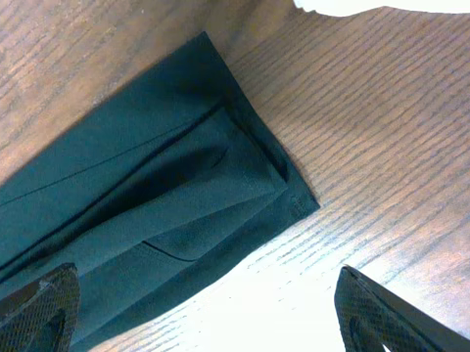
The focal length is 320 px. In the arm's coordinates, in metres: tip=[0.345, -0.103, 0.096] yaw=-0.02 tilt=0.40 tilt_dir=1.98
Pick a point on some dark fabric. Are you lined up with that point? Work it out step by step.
Dark fabric: at (165, 187)
Spot straight below the gripper: (238, 219)
Gap right in the picture ≈ -0.047 m
Gap up in the picture ≈ 0.019 m
Picture right, in the arm's axes = (cos(yaw), sin(yaw)) = (cos(-0.02), sin(-0.02)) = (1.000, -0.020)
Picture up, in the arm's axes = (-sin(yaw), cos(yaw)) = (0.020, 1.000)
Move = gap right × picture right + gap up × picture up = -0.047 × (1.000, -0.020) + 0.019 × (0.020, 1.000) = (-0.047, 0.020) m
New position = tip + move = (0.345, -0.103) + (-0.047, 0.020) = (0.298, -0.083) m
Length of the move = √((-0.047)² + 0.020²) = 0.051 m
Lined up (within 0.02 m)? 0.051 ≥ 0.02, so no
